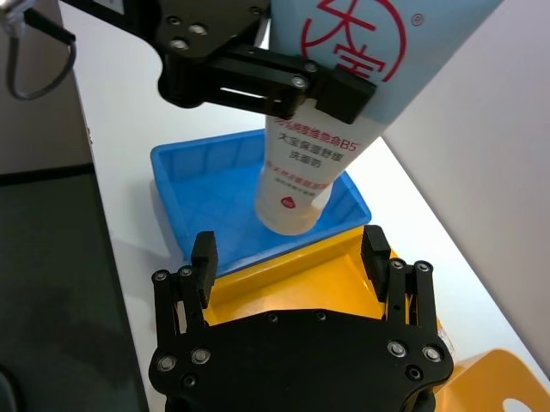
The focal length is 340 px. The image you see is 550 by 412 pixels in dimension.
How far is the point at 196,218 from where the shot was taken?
449 millimetres

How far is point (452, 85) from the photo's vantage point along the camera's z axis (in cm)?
51.3

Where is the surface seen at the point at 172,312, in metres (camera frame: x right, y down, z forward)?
(-0.044, 0.045, 0.142)

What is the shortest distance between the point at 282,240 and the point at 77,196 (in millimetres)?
902

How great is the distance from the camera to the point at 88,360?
2.812ft

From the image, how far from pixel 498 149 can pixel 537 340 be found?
269 millimetres

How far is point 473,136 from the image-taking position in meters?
0.500

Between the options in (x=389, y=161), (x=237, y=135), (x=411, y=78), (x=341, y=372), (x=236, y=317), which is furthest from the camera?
(x=389, y=161)

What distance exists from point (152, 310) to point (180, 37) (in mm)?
337

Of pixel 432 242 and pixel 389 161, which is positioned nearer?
pixel 432 242

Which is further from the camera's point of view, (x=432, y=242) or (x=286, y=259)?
(x=432, y=242)

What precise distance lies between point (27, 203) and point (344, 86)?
3.966 feet

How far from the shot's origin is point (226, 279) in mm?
365

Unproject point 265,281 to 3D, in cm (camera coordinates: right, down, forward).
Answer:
(-1.3, 9.2, 40.3)

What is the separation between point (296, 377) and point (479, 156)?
514 millimetres

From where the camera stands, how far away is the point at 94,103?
0.515 meters

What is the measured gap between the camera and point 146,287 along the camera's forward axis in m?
0.390

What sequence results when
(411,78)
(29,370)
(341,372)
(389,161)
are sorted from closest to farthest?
(341,372)
(411,78)
(389,161)
(29,370)

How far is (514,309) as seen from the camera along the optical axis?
1.584 ft

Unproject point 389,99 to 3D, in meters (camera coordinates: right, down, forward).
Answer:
(0.046, -0.043, 0.135)

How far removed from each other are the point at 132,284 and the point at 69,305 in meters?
0.686

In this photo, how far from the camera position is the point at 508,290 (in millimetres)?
498

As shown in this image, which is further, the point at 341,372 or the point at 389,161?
the point at 389,161
